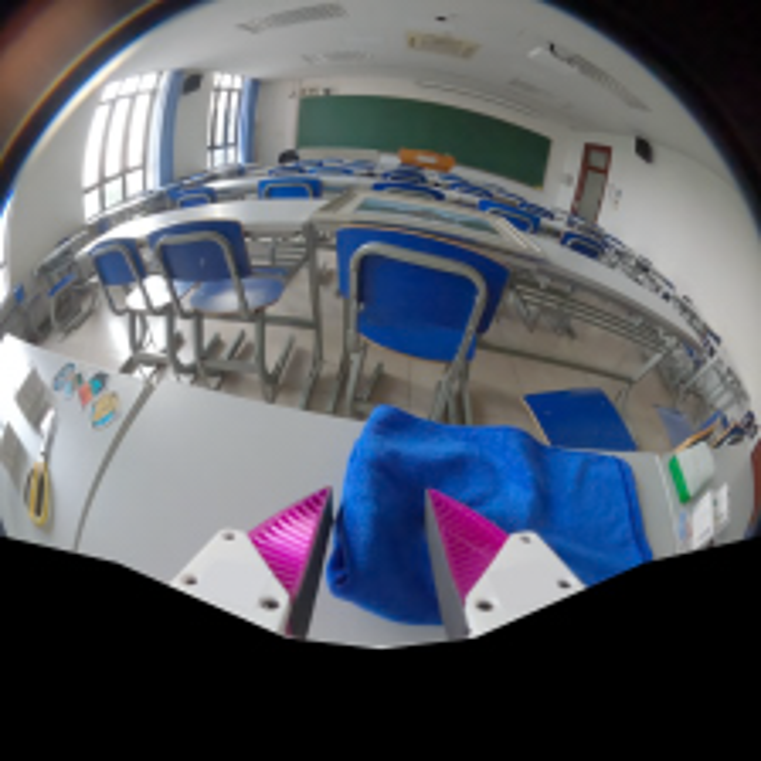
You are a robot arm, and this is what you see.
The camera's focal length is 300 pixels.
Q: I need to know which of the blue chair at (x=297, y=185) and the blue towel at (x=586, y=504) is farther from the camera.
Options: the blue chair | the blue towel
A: the blue chair
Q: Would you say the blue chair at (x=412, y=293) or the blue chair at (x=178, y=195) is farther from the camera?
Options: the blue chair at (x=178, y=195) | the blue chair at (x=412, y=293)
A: the blue chair at (x=178, y=195)
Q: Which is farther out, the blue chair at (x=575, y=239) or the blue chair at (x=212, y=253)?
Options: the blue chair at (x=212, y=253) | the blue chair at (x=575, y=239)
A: the blue chair at (x=575, y=239)
